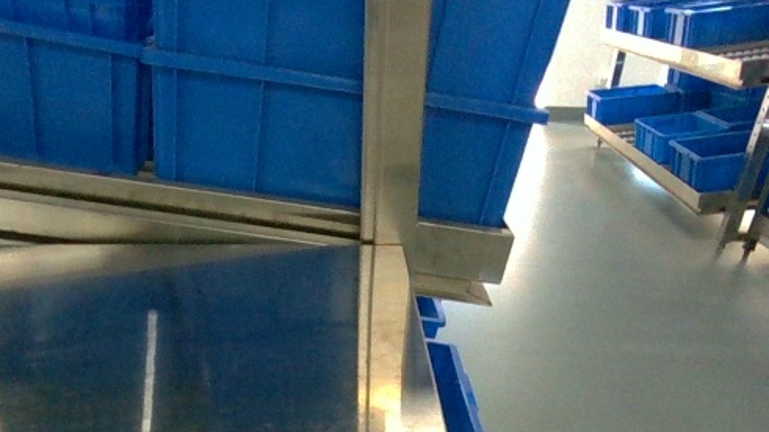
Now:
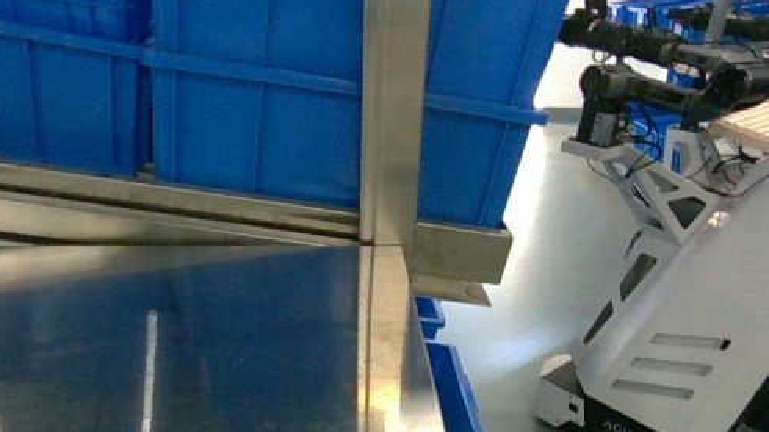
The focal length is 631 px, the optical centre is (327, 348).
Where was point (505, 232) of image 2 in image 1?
[506, 231]
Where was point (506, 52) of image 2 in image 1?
[508, 51]
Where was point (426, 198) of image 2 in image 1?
[427, 196]
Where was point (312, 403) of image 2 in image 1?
[313, 402]
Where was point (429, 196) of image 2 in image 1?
[431, 195]
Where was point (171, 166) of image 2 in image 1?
[172, 165]
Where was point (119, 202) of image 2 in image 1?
[119, 201]
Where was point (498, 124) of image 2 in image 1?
[500, 123]
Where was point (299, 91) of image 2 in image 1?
[300, 90]
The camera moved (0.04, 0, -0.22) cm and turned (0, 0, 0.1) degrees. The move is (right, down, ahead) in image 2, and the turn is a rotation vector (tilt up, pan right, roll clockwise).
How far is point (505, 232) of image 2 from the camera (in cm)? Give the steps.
In image 1: (506, 231)
Lens distortion: small
With the camera's turn undone = (506, 231) rotated by (0, 0, -0.1) degrees = (506, 231)
Disparity in x = 506 - 505 = 1 px, too small to triangulate
Estimated depth ≈ 80.0 cm
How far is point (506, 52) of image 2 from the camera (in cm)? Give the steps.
In image 1: (508, 51)
Lens distortion: small
With the camera's turn undone = (508, 51) rotated by (0, 0, -0.1) degrees = (507, 51)
Disparity in x = 507 - 506 = 1 px, too small to triangulate
Estimated depth ≈ 71.0 cm
